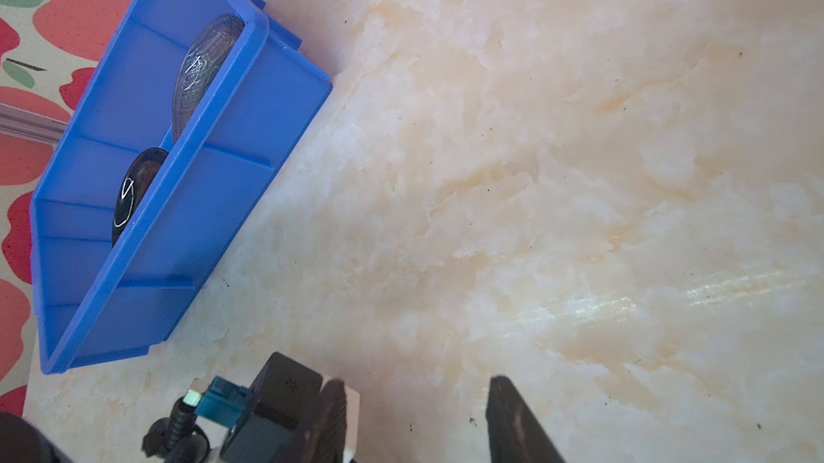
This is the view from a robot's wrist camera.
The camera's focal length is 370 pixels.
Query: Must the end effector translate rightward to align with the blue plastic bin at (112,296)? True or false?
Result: False
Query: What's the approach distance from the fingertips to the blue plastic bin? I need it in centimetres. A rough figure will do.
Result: Approx. 19 centimeters
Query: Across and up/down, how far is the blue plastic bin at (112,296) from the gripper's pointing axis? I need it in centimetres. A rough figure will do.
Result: Left: 27 centimeters, down: 14 centimeters
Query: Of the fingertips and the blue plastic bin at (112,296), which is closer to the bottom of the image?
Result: The fingertips
